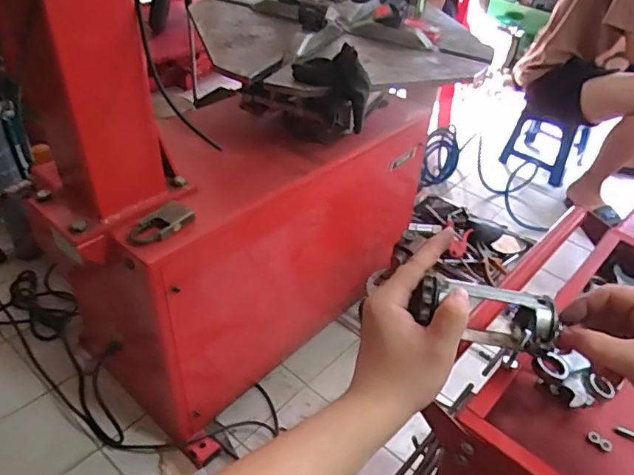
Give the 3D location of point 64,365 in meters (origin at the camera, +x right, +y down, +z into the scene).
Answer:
(-0.603, 0.306, 1.337)

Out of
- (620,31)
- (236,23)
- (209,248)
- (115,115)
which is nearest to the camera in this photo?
(115,115)

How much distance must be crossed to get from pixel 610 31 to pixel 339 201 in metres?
1.141

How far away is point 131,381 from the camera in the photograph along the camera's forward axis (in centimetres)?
113.3

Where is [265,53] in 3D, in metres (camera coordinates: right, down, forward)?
(-0.099, -0.359, 1.058)

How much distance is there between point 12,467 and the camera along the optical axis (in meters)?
1.187

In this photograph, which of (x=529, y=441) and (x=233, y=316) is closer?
(x=529, y=441)

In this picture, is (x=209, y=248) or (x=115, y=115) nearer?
(x=115, y=115)

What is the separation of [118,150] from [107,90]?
99mm

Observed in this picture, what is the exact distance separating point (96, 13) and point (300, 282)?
89.8 cm

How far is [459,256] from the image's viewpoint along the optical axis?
1.619 meters

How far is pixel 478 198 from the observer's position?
6.562 feet

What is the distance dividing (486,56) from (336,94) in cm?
40.6

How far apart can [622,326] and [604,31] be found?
1.681m

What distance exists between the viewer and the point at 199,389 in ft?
4.662

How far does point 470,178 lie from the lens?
6.876ft

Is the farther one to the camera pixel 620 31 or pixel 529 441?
pixel 620 31

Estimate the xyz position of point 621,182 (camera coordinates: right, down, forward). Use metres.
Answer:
(1.306, -0.235, 2.232)

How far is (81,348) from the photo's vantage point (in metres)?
1.370

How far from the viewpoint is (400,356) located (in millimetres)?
396

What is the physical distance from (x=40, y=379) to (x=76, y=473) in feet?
0.926

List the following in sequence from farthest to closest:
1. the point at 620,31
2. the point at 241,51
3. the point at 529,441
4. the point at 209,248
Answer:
the point at 620,31
the point at 241,51
the point at 209,248
the point at 529,441

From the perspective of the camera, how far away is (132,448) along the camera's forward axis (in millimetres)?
1156
